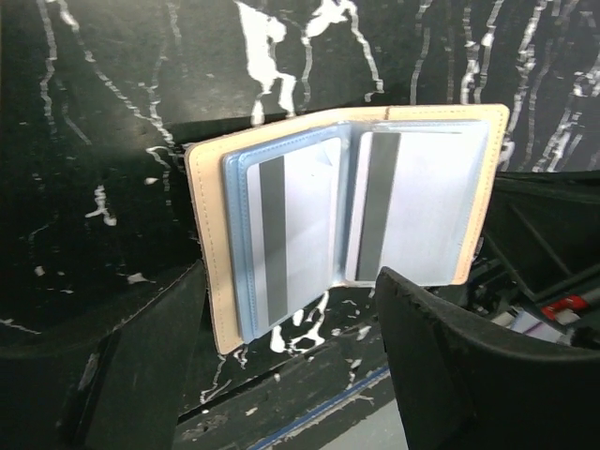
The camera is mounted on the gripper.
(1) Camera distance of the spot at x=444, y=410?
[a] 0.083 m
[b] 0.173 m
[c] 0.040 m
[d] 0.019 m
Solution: [a]
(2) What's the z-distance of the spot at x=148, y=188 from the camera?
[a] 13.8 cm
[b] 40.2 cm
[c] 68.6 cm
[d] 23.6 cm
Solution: [a]
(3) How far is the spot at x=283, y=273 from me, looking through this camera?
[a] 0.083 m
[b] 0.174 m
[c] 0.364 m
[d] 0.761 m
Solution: [b]
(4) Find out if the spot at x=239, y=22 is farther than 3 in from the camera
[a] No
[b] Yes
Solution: [b]
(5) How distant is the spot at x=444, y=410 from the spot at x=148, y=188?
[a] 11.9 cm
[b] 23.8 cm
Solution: [a]
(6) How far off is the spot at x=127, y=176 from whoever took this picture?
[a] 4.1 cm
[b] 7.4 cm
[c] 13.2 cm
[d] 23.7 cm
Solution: [c]
